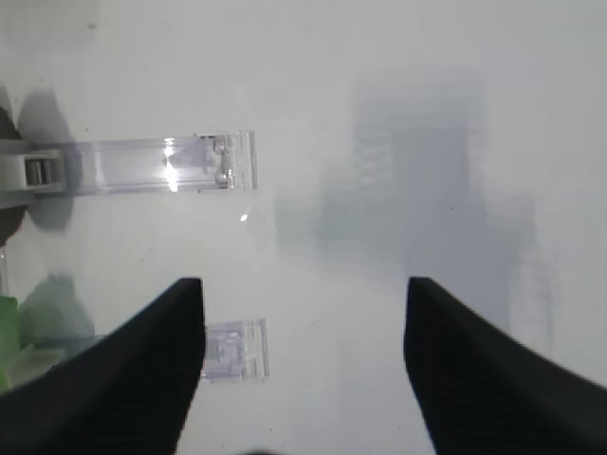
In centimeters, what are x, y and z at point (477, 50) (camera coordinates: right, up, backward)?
(11.0, 10.4, -30.0)

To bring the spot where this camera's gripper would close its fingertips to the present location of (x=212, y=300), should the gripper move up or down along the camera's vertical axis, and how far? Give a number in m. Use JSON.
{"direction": "down", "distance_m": 0.033}

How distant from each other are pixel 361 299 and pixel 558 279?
0.437ft

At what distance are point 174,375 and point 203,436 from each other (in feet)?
0.822

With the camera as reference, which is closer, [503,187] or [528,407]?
[528,407]

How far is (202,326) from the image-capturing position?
0.118 metres

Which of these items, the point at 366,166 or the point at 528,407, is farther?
the point at 366,166

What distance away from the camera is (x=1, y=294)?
299 mm

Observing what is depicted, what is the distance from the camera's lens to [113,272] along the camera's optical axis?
0.303 m

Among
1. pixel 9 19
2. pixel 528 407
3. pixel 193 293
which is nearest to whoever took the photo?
pixel 528 407

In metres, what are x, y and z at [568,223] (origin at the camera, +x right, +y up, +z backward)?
(0.175, -0.007, -0.311)

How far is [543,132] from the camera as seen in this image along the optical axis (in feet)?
1.002

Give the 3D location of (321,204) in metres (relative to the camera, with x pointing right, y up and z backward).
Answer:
(0.011, 0.006, -0.305)

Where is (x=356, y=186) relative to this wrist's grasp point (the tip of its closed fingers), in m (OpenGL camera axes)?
(0.033, 0.043, -0.182)

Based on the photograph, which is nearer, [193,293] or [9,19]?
[193,293]

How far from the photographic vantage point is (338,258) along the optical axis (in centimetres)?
30.8

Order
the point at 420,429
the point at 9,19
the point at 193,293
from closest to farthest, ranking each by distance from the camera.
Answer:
the point at 193,293 < the point at 9,19 < the point at 420,429

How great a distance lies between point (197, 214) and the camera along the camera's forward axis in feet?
0.992

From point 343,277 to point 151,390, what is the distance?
23.2 cm

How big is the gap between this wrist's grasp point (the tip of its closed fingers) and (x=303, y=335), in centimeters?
19.8

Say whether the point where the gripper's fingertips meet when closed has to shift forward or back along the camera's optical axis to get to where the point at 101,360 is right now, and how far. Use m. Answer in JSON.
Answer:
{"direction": "back", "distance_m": 0.044}

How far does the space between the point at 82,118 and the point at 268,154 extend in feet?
0.392

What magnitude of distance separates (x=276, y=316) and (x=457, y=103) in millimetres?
184

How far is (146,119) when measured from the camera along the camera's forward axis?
296mm

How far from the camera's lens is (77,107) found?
0.965 feet

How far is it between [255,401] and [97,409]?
27.1cm

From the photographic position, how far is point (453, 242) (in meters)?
0.310
